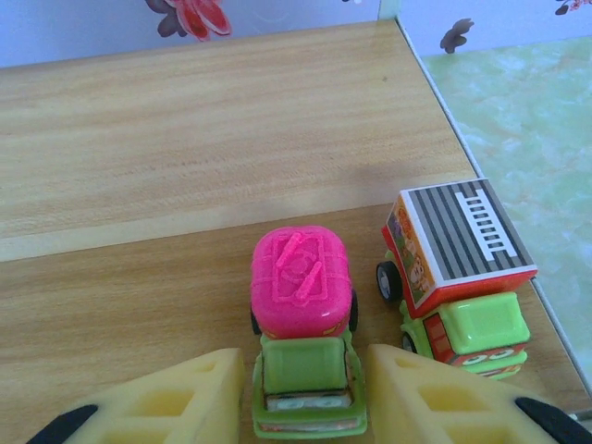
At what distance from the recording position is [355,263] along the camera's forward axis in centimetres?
12.6

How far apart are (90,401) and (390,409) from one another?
0.186 feet

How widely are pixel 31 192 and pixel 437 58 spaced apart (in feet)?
1.43

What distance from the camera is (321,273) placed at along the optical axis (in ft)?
0.29

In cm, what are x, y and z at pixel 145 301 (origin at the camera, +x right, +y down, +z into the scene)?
(-5.2, 2.7, 12.2)

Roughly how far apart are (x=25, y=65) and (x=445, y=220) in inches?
8.75

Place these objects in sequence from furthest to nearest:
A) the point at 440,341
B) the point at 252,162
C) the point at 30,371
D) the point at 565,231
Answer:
the point at 565,231 > the point at 252,162 > the point at 30,371 > the point at 440,341

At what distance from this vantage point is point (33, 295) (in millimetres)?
124

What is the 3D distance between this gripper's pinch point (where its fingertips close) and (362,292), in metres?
0.04

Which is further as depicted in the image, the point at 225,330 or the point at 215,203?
the point at 215,203

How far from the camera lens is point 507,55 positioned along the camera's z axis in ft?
1.41

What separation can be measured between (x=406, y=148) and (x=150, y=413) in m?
0.13

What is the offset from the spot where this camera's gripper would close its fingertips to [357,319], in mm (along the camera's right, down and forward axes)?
(17, -6, 19)

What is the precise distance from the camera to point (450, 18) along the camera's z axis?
39.8 centimetres

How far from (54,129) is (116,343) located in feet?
0.36

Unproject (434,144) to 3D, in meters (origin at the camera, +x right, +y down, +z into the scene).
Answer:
(0.058, -0.033, 0.153)

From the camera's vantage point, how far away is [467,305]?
0.285ft

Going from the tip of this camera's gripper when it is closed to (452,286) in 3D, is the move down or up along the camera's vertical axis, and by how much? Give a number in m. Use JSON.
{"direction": "up", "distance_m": 0.022}

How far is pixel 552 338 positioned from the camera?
111 millimetres

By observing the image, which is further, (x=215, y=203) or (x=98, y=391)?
(x=215, y=203)

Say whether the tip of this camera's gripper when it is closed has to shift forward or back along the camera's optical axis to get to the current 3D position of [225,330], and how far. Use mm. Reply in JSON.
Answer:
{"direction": "forward", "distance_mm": 23}

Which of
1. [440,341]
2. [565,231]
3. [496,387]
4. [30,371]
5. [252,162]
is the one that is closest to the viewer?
[496,387]

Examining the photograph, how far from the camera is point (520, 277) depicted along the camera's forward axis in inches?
3.41

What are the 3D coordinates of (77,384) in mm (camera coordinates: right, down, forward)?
(-68, 49, 109)

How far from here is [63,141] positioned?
160mm

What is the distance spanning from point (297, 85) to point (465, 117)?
0.28 m

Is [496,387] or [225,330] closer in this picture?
[496,387]
